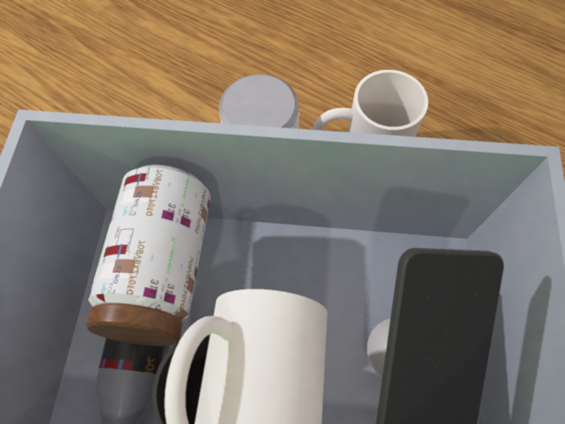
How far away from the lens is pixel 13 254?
35.0 centimetres

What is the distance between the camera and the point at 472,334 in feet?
0.947

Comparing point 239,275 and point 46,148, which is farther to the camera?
point 239,275

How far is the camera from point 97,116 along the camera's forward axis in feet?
1.154

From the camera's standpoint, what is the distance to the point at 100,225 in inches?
19.40

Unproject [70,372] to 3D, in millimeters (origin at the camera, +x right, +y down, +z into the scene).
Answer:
(-198, 150, 438)

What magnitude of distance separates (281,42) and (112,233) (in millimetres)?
370

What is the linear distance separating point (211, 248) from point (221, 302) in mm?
194

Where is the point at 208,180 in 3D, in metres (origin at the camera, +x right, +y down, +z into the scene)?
(-0.066, -0.028, 0.416)

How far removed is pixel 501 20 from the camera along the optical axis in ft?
1.983

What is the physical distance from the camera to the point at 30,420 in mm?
390

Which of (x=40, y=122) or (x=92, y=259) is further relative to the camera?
(x=92, y=259)

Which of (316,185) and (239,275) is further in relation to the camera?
(239,275)

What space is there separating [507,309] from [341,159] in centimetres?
18.1

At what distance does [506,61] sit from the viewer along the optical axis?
577 millimetres

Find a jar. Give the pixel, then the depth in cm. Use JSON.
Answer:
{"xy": [150, 257], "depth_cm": 32.1}

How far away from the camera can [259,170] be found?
0.390 m

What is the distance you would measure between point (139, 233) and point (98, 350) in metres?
0.183
